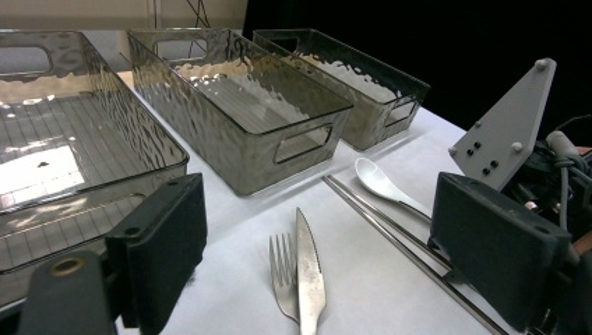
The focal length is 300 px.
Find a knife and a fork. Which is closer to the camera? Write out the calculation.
Knife: at (312, 282), depth ≈ 23.2 cm
Fork: at (282, 253), depth ≈ 26.1 cm
Depths: 23.2 < 26.1
Answer: knife
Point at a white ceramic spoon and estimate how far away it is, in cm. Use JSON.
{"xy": [373, 177], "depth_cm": 35.4}
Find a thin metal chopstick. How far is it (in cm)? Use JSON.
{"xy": [331, 182], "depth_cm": 35.3}
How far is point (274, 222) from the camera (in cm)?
28.6
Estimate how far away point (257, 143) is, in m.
0.262
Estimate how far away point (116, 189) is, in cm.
18.4
